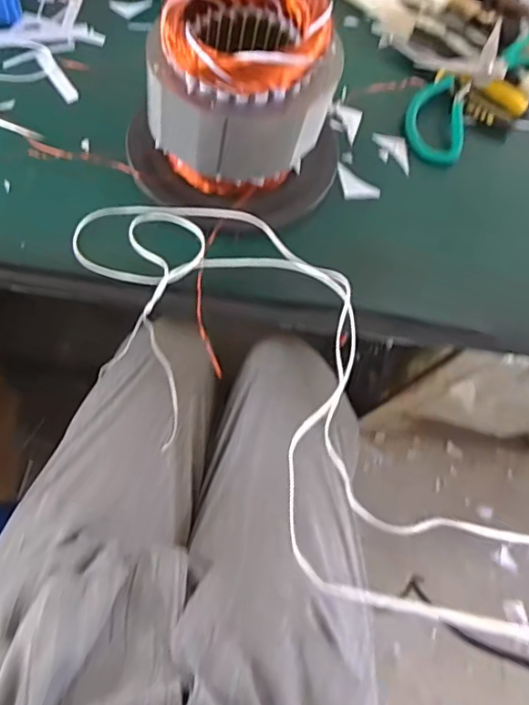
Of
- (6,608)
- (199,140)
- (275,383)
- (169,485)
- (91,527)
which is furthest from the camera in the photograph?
(275,383)

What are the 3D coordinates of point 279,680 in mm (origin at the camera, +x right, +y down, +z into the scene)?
(2, 224, 463)

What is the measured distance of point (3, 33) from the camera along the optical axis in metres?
0.511

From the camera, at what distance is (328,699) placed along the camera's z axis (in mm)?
465

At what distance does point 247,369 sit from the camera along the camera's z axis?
0.682m

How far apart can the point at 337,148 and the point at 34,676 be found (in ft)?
1.549

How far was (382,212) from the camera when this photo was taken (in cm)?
53.0

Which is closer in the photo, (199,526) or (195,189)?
(195,189)

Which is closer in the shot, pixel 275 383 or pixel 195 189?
pixel 195 189

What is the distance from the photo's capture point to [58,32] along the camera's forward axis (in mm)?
526

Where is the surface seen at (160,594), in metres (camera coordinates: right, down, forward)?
(-0.090, 0.186, 0.488)

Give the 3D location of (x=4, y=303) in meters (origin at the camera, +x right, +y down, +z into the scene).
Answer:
(-0.572, -0.107, 1.121)

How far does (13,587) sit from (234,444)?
0.830ft

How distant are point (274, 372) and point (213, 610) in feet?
0.835

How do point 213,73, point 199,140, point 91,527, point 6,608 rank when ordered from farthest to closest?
point 91,527 > point 6,608 > point 199,140 > point 213,73

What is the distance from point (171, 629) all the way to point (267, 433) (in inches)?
8.35

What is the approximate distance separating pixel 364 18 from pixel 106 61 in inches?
12.45

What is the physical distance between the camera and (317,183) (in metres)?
0.488

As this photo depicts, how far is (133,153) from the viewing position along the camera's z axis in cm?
46.6

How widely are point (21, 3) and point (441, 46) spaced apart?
48.7 cm

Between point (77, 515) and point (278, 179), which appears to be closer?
point (278, 179)

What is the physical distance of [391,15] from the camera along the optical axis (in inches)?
23.37

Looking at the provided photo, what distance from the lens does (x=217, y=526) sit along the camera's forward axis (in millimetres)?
579
